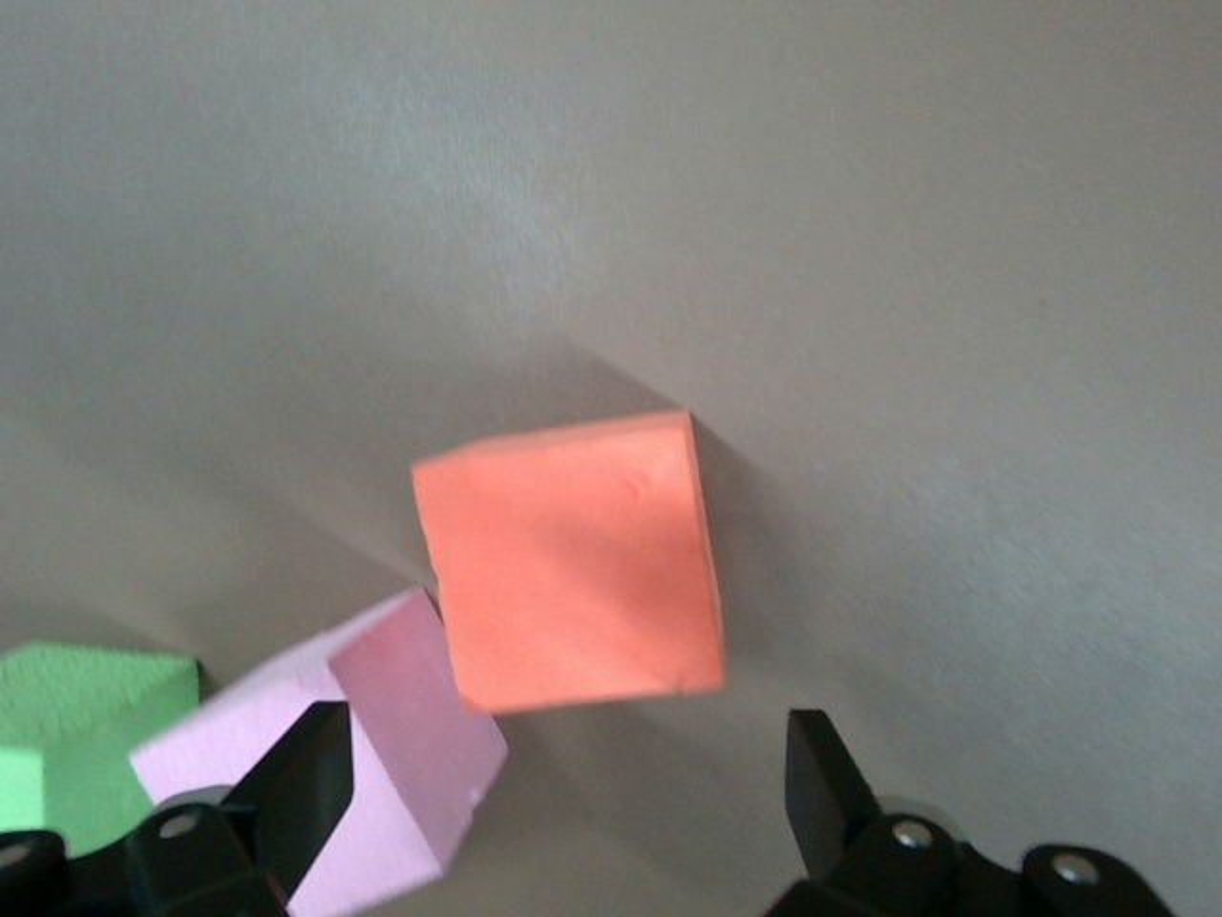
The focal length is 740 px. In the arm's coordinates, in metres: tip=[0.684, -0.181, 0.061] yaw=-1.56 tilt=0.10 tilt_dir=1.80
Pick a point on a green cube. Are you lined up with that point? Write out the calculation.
Green cube: pixel (77, 736)
Going straight down, the gripper lands at: (604, 642)
Error right in the picture ≈ -0.139 m
Error up in the picture ≈ -0.012 m
Picture right, in the arm's axes = (cos(yaw), sin(yaw)) = (cos(-1.56), sin(-1.56)) = (0.011, -1.000)
Picture up, in the arm's axes = (-sin(yaw), cos(yaw)) = (1.000, 0.011)
Move = error right · picture right + error up · picture up = -0.139 · (0.011, -1.000) + (-0.012) · (1.000, 0.011) = (-0.014, 0.139) m
New position = tip + move = (0.684, -0.181) + (-0.014, 0.139) = (0.670, -0.042) m
Length of the move = √((-0.014)² + 0.139²) = 0.140 m
Lined up (within 0.02 m)? 0.140 ≥ 0.02, so no
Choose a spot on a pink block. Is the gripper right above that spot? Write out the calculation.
Pink block: pixel (413, 723)
Going straight down, the gripper lands at: (604, 642)
Error right in the picture ≈ -0.046 m
Error up in the picture ≈ -0.008 m
Picture right, in the arm's axes = (cos(yaw), sin(yaw)) = (cos(-1.56), sin(-1.56)) = (0.011, -1.000)
Picture up, in the arm's axes = (-sin(yaw), cos(yaw)) = (1.000, 0.011)
Move = error right · picture right + error up · picture up = -0.046 · (0.011, -1.000) + (-0.008) · (1.000, 0.011) = (-0.009, 0.046) m
New position = tip + move = (0.684, -0.181) + (-0.009, 0.046) = (0.675, -0.135) m
Length of the move = √((-0.009)² + 0.046²) = 0.047 m
Lined up (within 0.02 m)? 0.047 ≥ 0.02, so no
